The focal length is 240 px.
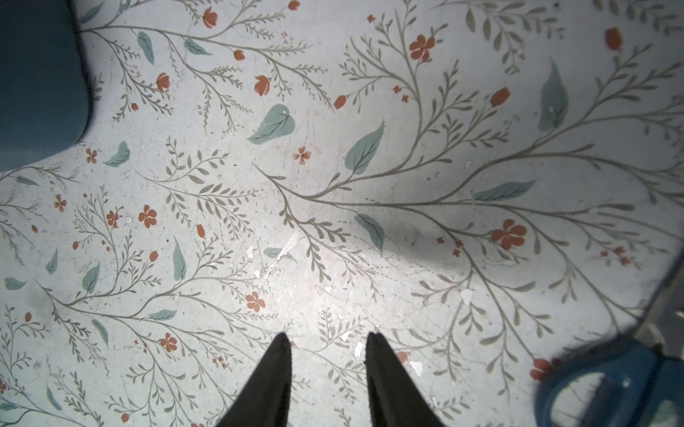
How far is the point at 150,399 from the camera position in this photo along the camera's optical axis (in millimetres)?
203

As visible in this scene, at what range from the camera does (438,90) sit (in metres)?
0.13

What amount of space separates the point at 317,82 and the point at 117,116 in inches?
6.29

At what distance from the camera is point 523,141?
0.415ft

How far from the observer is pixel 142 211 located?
186mm

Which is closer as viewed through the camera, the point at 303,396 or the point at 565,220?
the point at 565,220

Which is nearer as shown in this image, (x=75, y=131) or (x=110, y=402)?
(x=75, y=131)

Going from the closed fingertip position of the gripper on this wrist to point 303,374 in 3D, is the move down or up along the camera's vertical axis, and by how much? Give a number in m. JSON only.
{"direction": "down", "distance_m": 0.058}

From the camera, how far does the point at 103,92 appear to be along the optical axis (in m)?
0.18

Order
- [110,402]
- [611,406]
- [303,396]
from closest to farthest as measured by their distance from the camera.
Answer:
[611,406], [303,396], [110,402]

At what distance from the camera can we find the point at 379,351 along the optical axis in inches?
3.12

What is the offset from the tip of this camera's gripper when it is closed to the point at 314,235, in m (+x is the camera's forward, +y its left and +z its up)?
(0.062, 0.012, 0.035)

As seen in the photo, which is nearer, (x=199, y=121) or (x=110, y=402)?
(x=199, y=121)

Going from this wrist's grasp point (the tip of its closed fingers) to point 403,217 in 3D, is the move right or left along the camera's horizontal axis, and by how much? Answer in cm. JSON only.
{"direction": "right", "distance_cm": 4.3}

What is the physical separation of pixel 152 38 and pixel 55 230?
178mm

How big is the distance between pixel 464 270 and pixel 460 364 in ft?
0.18

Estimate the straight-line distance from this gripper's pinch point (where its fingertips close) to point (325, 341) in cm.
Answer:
7.5

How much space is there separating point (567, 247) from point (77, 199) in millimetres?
347

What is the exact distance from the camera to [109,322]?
0.673 feet

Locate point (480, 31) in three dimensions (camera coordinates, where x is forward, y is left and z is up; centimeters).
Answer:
(12.6, -7.9, 8.7)

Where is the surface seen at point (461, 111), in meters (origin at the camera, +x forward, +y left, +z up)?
(0.131, -0.072, 0.050)

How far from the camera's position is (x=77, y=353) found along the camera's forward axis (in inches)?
8.58

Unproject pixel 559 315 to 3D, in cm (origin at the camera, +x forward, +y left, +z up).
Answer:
(13.0, -12.4, -5.4)

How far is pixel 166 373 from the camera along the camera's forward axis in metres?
0.20

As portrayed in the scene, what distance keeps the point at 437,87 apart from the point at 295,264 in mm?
132

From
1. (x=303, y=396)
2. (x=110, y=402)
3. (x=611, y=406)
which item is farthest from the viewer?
(x=110, y=402)
